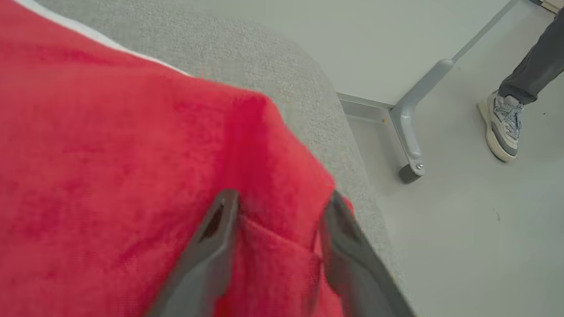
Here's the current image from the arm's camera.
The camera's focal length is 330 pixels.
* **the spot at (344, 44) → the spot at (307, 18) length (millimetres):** 94
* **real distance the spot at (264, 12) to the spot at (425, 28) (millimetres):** 298
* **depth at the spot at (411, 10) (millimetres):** 582
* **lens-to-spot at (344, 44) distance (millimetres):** 625
